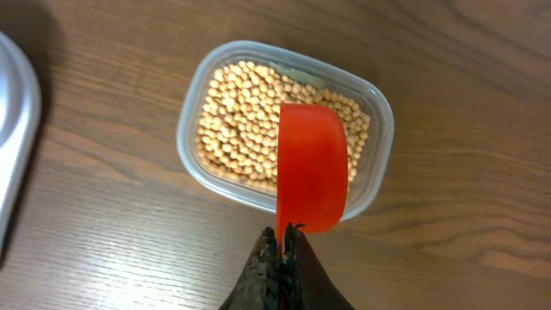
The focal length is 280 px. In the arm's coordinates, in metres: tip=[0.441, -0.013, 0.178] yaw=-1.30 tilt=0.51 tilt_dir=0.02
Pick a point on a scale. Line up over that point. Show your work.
Scale: at (20, 90)
Where the gripper would land: (251, 209)
Gap right in the image: about -0.193 m
Gap up in the image: about 0.094 m
Image right, in the arm's axes = (cos(yaw), sin(yaw)) = (cos(-1.30), sin(-1.30)) = (0.267, -0.964)
Image up, in the arm's axes = (-sin(yaw), cos(yaw)) = (0.964, 0.267)
Move = gap right * image right + gap up * image up = -0.193 * (0.267, -0.964) + 0.094 * (0.964, 0.267) = (0.039, 0.211) m
Goal = tip + move = (0.441, -0.013) + (0.039, 0.211) = (0.480, 0.198) m
Distance to move = sqrt(0.039^2 + 0.211^2) = 0.215 m
Lined up before moving (within 0.02 m)? 0.215 >= 0.02, so no
